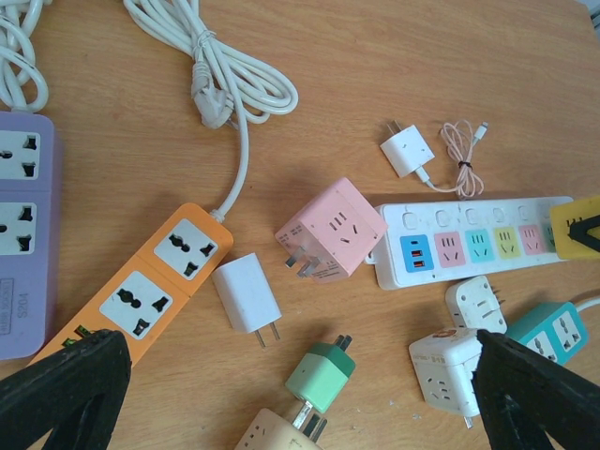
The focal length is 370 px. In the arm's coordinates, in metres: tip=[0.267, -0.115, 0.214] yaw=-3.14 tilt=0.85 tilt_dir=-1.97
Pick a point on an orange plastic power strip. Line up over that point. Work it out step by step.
Orange plastic power strip: at (157, 281)
Going straight down, the gripper lands at: (189, 343)
Gap right in the picture ≈ -0.030 m
Gap up in the picture ≈ 0.040 m
Picture right, in the arm's axes = (cos(yaw), sin(yaw)) = (cos(-3.14), sin(-3.14)) = (-1.000, -0.002)
Picture up, in the arm's axes = (-sin(yaw), cos(yaw)) = (0.002, -1.000)
Move = gap right × picture right + gap up × picture up = -0.030 × (-1.000, -0.002) + 0.040 × (0.002, -1.000) = (0.030, -0.040) m
Goal = tip + move = (0.267, -0.115) + (0.030, -0.040) = (0.297, -0.155) m
Distance to move = √(0.030² + (-0.040)²) = 0.050 m
Lined up to begin with (within 0.02 m)? 0.050 ≥ 0.02, so no
